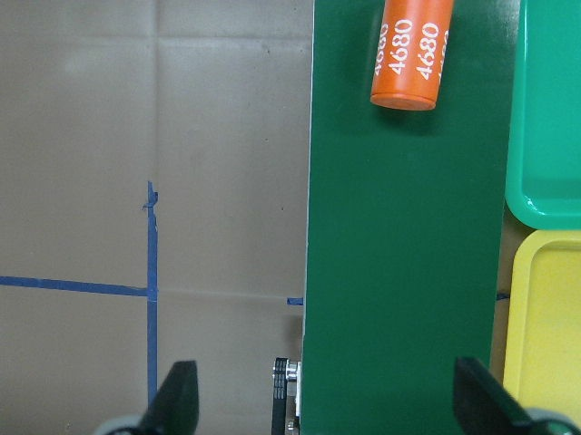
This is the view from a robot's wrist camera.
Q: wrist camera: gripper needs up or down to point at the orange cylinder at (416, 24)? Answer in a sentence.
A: Pointing the TCP at the orange cylinder at (416, 24) means moving it in the image up.
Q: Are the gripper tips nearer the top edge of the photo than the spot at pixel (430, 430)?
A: Yes.
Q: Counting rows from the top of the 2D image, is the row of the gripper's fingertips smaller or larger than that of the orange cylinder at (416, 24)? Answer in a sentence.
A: The row number is larger for the gripper's fingertips.
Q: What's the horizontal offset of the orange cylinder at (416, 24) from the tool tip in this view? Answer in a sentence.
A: Measured sideways from the fingers, the position of the orange cylinder at (416, 24) is 0.07m right.
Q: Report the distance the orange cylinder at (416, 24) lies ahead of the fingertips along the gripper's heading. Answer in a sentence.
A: In the pointing direction, the distance still to close between the jaws and the orange cylinder at (416, 24) is 0.13m.
